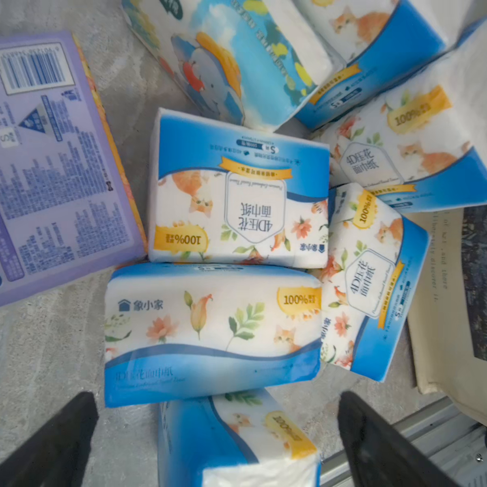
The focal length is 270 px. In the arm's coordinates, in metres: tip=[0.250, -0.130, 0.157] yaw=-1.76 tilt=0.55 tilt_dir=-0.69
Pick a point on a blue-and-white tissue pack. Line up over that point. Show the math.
Blue-and-white tissue pack: at (211, 328)
Going straight down, the gripper lands at: (189, 347)
Error right in the picture ≈ 0.013 m
Error up in the picture ≈ 0.009 m
Picture right, in the arm's axes = (cos(yaw), sin(yaw)) = (cos(-1.76), sin(-1.76)) = (-0.188, -0.982)
Picture up, in the arm's axes = (-sin(yaw), cos(yaw)) = (0.982, -0.188)
Move = error right * picture right + error up * picture up = 0.013 * (-0.188, -0.982) + 0.009 * (0.982, -0.188) = (0.006, -0.014) m
Target = tip + move = (0.250, -0.130) + (0.006, -0.014) = (0.256, -0.144) m
Distance to move = sqrt(0.006^2 + (-0.014)^2) = 0.015 m
Lined up to begin with (within 0.02 m)? 0.015 < 0.02, so yes
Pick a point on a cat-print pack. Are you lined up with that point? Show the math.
Cat-print pack: at (238, 183)
Going straight down, the gripper lands at: (189, 347)
Error right in the picture ≈ 0.036 m
Error up in the picture ≈ 0.089 m
Picture right, in the arm's axes = (cos(yaw), sin(yaw)) = (cos(-1.76), sin(-1.76)) = (-0.188, -0.982)
Picture up, in the arm's axes = (-sin(yaw), cos(yaw)) = (0.982, -0.188)
Move = error right * picture right + error up * picture up = 0.036 * (-0.188, -0.982) + 0.089 * (0.982, -0.188) = (0.081, -0.052) m
Target = tip + move = (0.250, -0.130) + (0.081, -0.052) = (0.331, -0.182) m
Distance to move = sqrt(0.081^2 + (-0.052)^2) = 0.096 m
Lined up (within 0.02 m)? 0.096 >= 0.02, so no
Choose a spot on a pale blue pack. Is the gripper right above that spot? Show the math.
Pale blue pack: at (387, 36)
Going straight down, the gripper lands at: (189, 347)
Error right in the picture ≈ 0.113 m
Error up in the picture ≈ 0.165 m
Picture right, in the arm's axes = (cos(yaw), sin(yaw)) = (cos(-1.76), sin(-1.76)) = (-0.188, -0.982)
Picture up, in the arm's axes = (-sin(yaw), cos(yaw)) = (0.982, -0.188)
Move = error right * picture right + error up * picture up = 0.113 * (-0.188, -0.982) + 0.165 * (0.982, -0.188) = (0.141, -0.142) m
Target = tip + move = (0.250, -0.130) + (0.141, -0.142) = (0.391, -0.272) m
Distance to move = sqrt(0.141^2 + (-0.142)^2) = 0.200 m
Lined up (within 0.02 m)? 0.200 >= 0.02, so no
